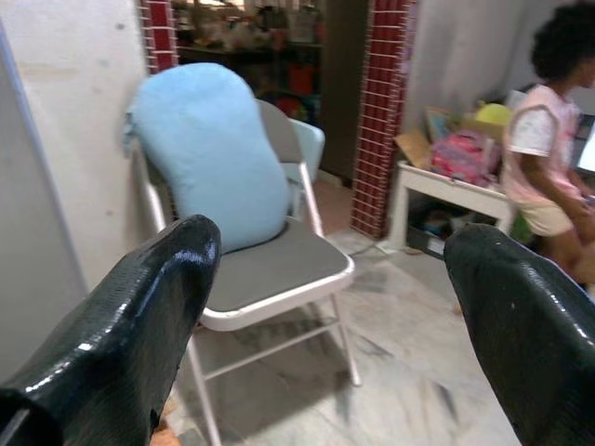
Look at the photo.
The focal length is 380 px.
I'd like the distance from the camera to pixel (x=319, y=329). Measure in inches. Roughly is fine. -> Pixel (x=319, y=329) sits about 41 in away.
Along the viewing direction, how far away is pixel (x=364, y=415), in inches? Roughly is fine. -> 38 in from the camera.
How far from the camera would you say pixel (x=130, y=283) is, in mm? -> It's roughly 64 mm from the lens.
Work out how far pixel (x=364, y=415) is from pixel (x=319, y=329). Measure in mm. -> I get 244 mm.
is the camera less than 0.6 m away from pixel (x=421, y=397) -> no
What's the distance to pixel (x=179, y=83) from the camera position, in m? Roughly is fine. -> About 0.84 m.
